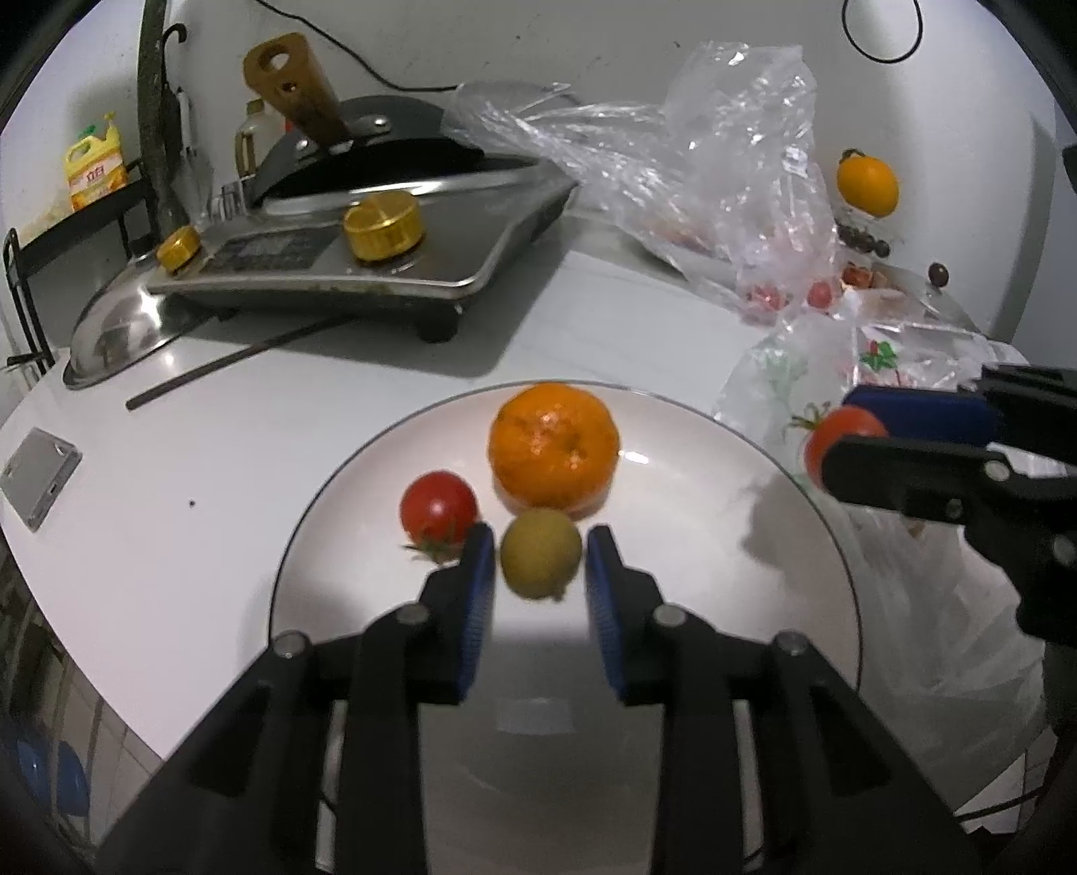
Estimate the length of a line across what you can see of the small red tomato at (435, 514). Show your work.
Actual size ~ 2.7 cm
Opposite edges: (416, 550), (457, 475)
Size in pixels = sqrt((457 - 416)**2 + (550 - 475)**2) = 85 px
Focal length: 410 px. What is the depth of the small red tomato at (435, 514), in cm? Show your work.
Distance = focal length * actual size / size in pixels = 410 * 2.7 / 85 = 13.0 cm
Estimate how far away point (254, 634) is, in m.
0.110
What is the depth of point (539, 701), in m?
0.101
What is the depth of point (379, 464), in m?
0.136
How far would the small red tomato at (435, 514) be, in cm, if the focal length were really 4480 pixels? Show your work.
Distance = focal length * actual size / size in pixels = 4480 * 2.7 / 85 = 142.3 cm
